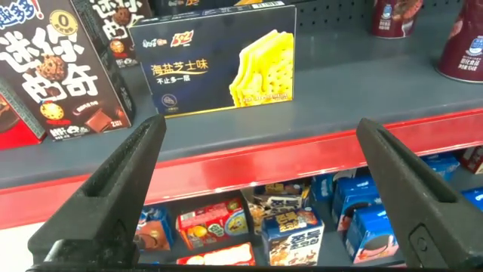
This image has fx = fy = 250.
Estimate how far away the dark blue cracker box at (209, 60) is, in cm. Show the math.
Physical span ≈ 16.1 cm
Opposite edges: (143, 69), (294, 49)
Span in the image = sqrt((294 - 143)^2 + (69 - 49)^2) = 152 px
Depth = focal length * physical span / span in the image = 250 * 16.1 / 152 = 26.5 cm
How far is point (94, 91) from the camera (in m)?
0.26
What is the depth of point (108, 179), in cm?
8.6
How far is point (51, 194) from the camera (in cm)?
23.4
